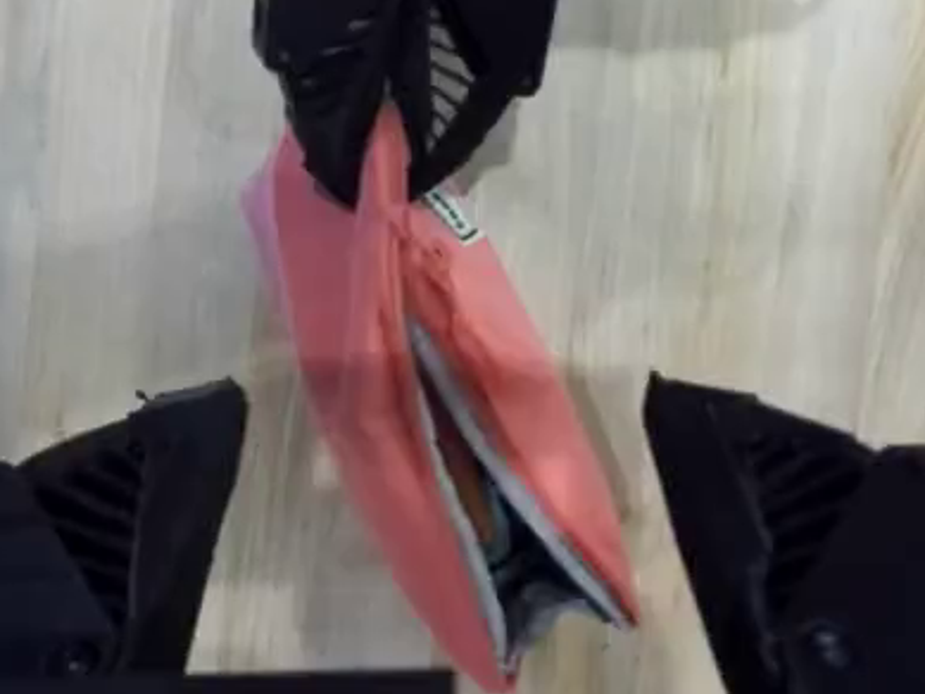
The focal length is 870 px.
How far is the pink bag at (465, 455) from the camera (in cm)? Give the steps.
Actual size ~ 18.2 cm
Edge pixels: (329, 197), (552, 620)
Size in pixels = sqrt((552 - 329)**2 + (620 - 197)**2) = 478 px
Depth = focal length * actual size / size in pixels = 870 * 18.2 / 478 = 33.1 cm
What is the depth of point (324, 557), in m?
0.375
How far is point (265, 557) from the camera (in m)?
0.373
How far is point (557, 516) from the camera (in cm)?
29.7
